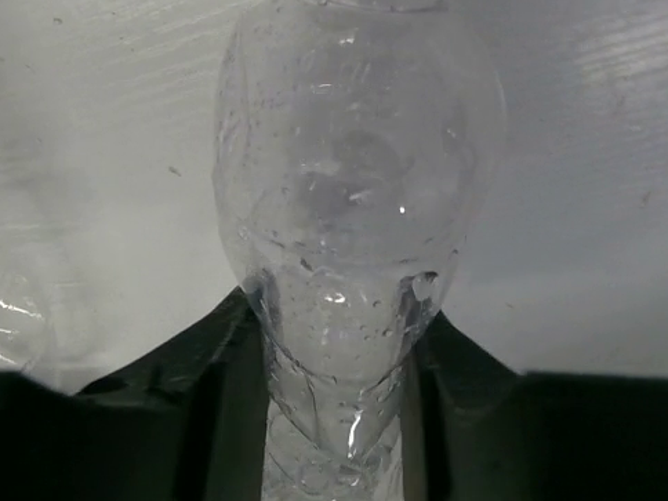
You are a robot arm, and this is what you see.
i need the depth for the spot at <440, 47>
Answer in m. 0.133 metres
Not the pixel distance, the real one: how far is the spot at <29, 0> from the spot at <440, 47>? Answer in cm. 10.4 centimetres
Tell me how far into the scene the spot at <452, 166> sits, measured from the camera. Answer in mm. 150 millimetres
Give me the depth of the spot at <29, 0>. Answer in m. 0.136 metres
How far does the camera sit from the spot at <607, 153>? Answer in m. 0.150 metres
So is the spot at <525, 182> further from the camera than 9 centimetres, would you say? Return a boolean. true
